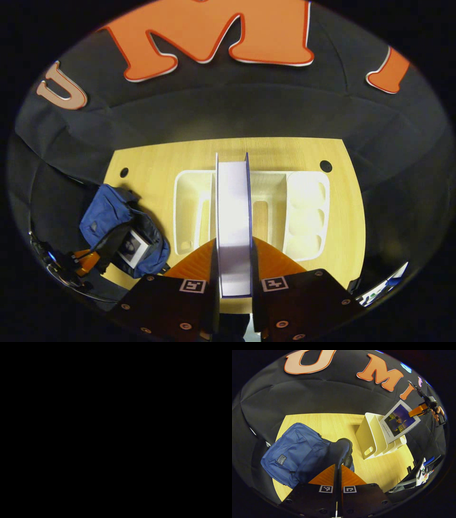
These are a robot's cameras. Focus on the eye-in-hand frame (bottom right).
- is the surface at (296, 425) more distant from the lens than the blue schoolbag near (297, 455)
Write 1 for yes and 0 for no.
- 1
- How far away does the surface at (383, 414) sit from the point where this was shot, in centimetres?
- I'd estimate 76.4cm.
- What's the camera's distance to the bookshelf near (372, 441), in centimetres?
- That's 36.7cm.
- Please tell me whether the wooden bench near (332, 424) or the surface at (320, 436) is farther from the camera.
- The wooden bench near (332, 424) sits farther back.
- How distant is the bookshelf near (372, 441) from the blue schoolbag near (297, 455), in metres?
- Close to 0.362m.
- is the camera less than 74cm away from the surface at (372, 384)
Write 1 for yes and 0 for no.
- 1
